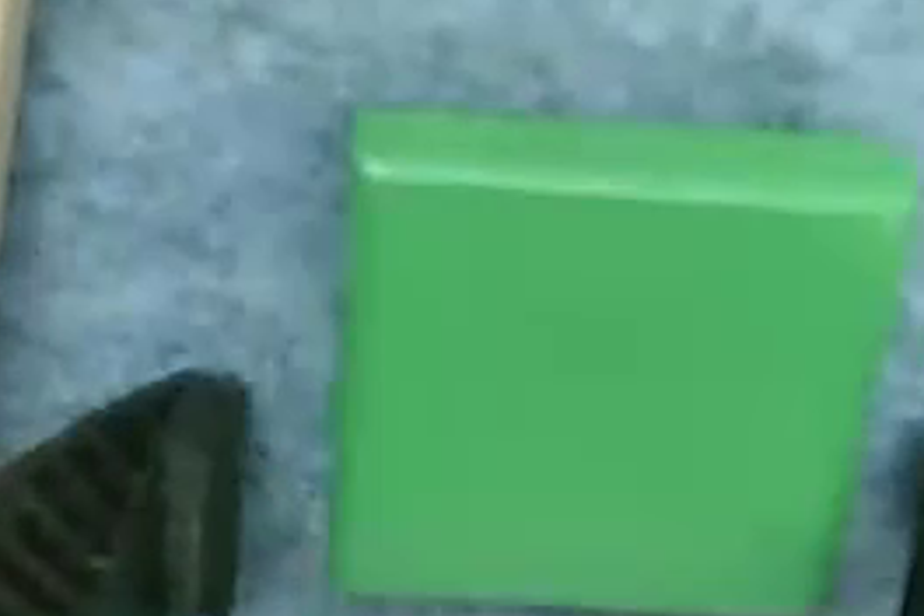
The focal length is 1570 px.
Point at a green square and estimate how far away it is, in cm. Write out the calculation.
Position in the image: (624, 327)
Edges: (348, 350), (872, 383)
Apparent span = √((872 - 348)² + (383 - 350)²) = 525 px
True span ≈ 3.4 cm
Distance = focal length × true span / apparent span = 1570 × 3.4 / 525 = 10.2 cm
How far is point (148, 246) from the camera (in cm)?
11.1
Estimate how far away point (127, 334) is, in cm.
11.4
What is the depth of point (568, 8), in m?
0.103
